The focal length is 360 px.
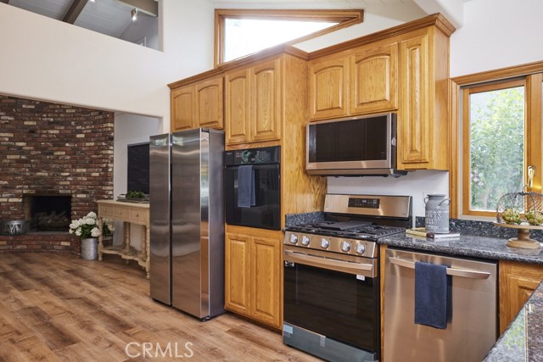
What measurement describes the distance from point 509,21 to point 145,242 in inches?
184

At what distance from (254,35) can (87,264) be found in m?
4.10

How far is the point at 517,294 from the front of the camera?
1860 millimetres

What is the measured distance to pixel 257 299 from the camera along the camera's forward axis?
10.0 feet

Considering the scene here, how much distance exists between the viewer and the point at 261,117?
3064 mm

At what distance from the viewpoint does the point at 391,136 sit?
2584 mm

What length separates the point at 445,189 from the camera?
8.81 feet

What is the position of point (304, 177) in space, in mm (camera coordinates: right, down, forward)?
(282, -29, 3109)

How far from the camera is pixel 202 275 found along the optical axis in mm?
3219

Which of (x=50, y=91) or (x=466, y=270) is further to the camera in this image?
(x=50, y=91)

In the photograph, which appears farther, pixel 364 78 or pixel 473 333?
pixel 364 78

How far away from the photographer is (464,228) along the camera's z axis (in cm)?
258

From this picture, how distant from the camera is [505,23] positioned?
2.47m

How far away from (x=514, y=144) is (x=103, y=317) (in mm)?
3631

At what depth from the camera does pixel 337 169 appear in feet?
9.46

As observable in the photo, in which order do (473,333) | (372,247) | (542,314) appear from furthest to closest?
(372,247), (473,333), (542,314)

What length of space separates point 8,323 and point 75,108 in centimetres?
423

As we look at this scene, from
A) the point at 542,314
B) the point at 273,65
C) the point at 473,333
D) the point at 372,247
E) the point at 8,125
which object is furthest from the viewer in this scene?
the point at 8,125

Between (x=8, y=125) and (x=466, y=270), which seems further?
(x=8, y=125)

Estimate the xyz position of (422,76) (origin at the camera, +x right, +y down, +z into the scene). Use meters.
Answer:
(1.05, -0.72, 2.49)

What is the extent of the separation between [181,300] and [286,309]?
1148mm

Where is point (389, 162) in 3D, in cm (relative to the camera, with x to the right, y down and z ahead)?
(85, -13, 258)

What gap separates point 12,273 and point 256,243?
12.5ft
